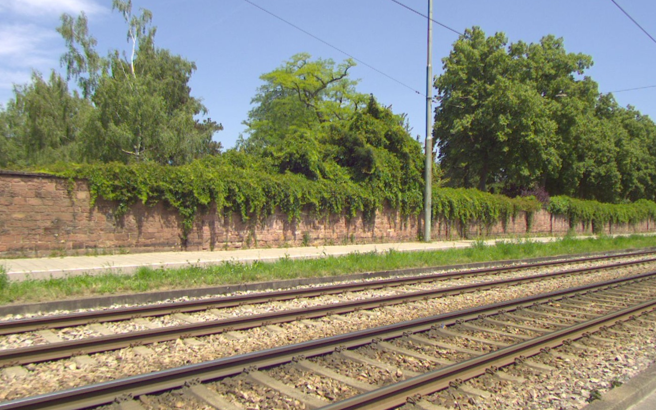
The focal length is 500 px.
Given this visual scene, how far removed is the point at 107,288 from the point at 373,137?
16160 mm

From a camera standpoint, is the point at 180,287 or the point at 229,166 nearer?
the point at 180,287

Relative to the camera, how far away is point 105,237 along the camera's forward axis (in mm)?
13339

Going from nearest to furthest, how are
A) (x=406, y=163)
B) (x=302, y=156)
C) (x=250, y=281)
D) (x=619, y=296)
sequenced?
(x=250, y=281)
(x=619, y=296)
(x=302, y=156)
(x=406, y=163)

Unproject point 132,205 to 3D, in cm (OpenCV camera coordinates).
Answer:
(-561, 0, 1387)

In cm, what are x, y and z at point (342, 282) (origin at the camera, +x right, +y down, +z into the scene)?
(31, 169, 1122)

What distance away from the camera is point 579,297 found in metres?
10.2

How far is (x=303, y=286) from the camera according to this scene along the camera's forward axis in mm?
10367

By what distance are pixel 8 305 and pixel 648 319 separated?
951cm

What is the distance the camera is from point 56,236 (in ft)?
40.9

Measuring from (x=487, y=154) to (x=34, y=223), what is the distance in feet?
114

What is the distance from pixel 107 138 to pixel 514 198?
25.1m

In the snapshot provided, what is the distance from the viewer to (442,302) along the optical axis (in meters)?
9.15

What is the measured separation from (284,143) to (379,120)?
543 cm

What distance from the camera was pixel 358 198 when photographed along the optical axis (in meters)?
20.6

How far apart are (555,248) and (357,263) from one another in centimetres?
1173

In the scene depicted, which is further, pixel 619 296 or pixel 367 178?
pixel 367 178

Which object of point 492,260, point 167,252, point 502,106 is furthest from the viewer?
point 502,106

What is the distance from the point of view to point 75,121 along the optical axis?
33.5 m

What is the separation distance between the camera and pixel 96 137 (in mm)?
28058

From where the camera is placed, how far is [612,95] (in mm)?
56438

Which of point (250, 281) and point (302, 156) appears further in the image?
point (302, 156)

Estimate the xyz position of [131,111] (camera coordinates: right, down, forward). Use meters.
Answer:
(-11.27, -5.17, 27.80)
